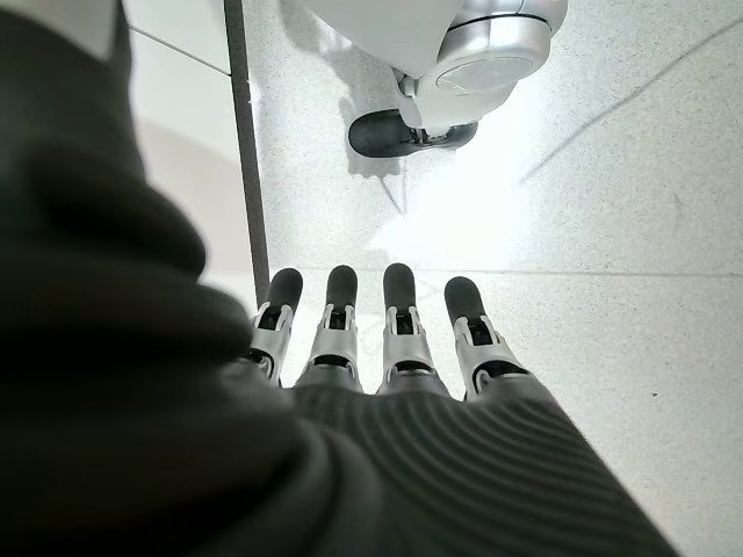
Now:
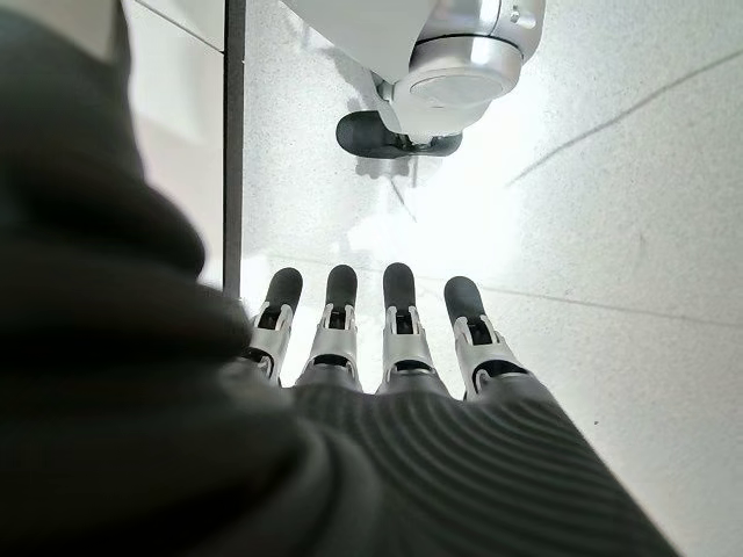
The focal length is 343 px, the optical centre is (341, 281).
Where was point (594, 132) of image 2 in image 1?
[614, 99]
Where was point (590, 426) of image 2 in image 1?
[649, 399]
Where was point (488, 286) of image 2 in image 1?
[524, 269]
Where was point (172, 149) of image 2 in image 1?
[196, 176]
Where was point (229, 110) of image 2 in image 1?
[241, 131]
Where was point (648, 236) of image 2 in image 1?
[684, 196]
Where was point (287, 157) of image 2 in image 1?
[302, 168]
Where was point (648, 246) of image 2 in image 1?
[685, 207]
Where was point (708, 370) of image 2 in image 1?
out of view
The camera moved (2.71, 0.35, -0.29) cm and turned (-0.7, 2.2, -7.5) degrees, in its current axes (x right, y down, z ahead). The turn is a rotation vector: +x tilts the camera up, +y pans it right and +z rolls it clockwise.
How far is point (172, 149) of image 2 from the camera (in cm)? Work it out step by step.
Same point in image 1: (196, 176)
Lens distortion: small
With the camera's turn undone = (196, 176) rotated by (0.7, -2.2, 7.5) degrees = (195, 150)
Shift in x = 195 - 172 = 23 px
Pixels from centre = 195 - 341 = -146 px
Depth = (focal length · move right - pixels from centre · move ahead) / shift = (343 · 2.71 - (-146) · (-0.29)) / 23 = (929.53 - 42.34) / 23 = 887.19 / 23 = 38.6 cm
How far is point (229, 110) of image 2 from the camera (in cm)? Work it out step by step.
Same point in image 1: (241, 131)
Lens distortion: small
With the camera's turn undone = (241, 131) rotated by (0.7, -2.2, 7.5) degrees = (247, 111)
Shift in x = 247 - 229 = 18 px
Pixels from centre = 247 - 341 = -94 px
Depth = (focal length · move right - pixels from centre · move ahead) / shift = (343 · 2.71 - (-94) · (-0.29)) / 18 = (929.53 - 27.26) / 18 = 902.27 / 18 = 50.1 cm
